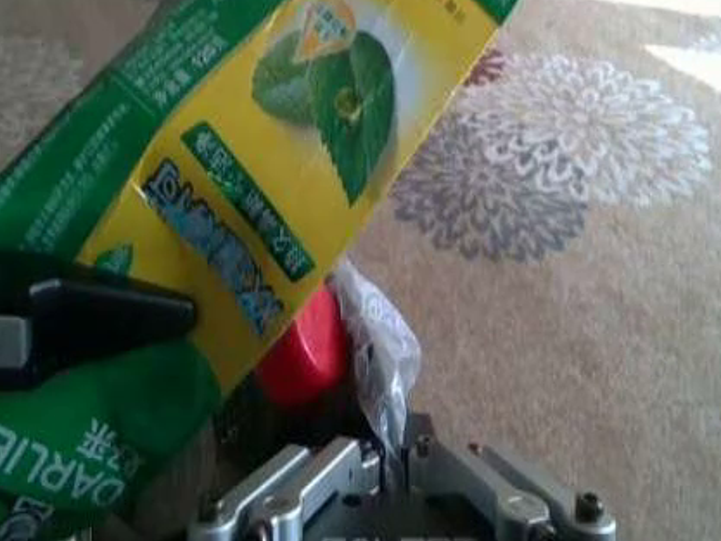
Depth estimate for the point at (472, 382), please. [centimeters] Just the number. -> 64.3
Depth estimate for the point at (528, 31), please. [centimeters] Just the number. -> 126.5
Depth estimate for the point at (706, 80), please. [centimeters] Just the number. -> 113.5
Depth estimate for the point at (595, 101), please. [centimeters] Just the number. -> 106.7
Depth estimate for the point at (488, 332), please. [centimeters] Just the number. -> 69.1
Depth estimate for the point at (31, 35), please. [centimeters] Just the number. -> 119.5
